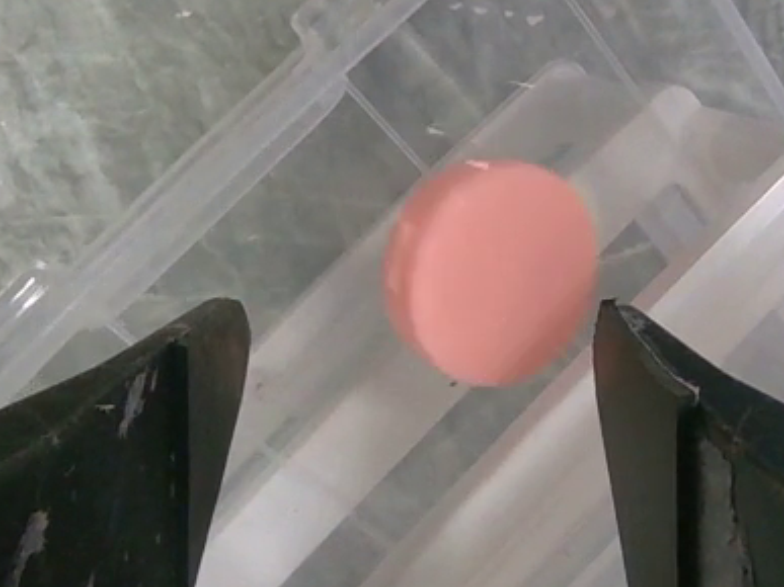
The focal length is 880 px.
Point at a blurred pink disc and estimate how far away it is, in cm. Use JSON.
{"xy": [493, 270], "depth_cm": 21.1}
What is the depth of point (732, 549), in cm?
8.0
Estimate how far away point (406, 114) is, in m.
0.307
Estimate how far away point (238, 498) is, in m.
0.238
